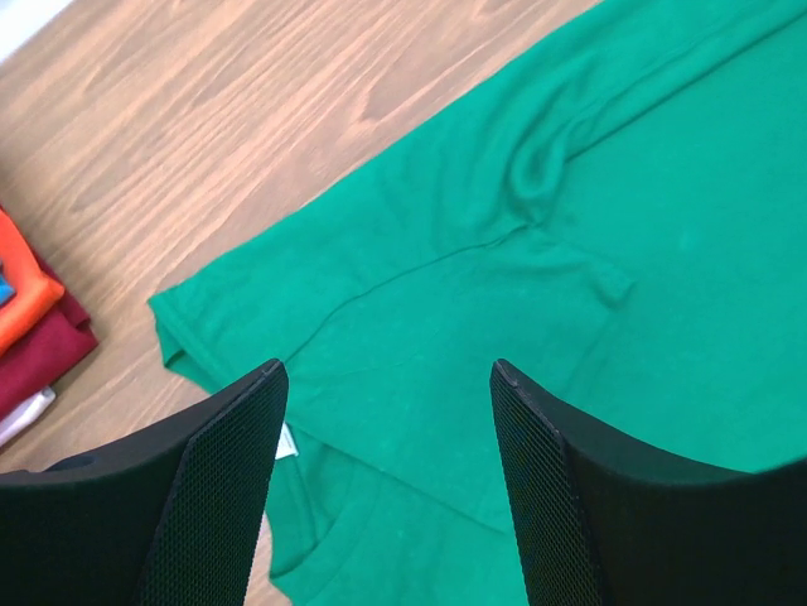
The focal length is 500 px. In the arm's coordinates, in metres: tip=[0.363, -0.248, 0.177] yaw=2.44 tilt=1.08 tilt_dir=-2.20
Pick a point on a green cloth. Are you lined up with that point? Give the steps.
Green cloth: at (632, 152)
Going straight down, the gripper lands at: (429, 389)
Offset right in the picture ≈ 0.127 m
Offset up in the picture ≈ 0.143 m
Picture right, in the arm's axes = (cos(yaw), sin(yaw)) = (cos(2.44), sin(2.44)) = (-0.764, 0.645)
Picture up, in the arm's axes = (-sin(yaw), cos(yaw)) = (-0.645, -0.764)
Move = offset right × picture right + offset up × picture up = 0.127 × (-0.764, 0.645) + 0.143 × (-0.645, -0.764) = (-0.189, -0.027) m
New position = tip + move = (0.363, -0.248) + (-0.189, -0.027) = (0.174, -0.275) m
Length of the move = √((-0.189)² + (-0.027)²) = 0.191 m
Lined up (within 0.02 m)? 0.191 ≥ 0.02, so no
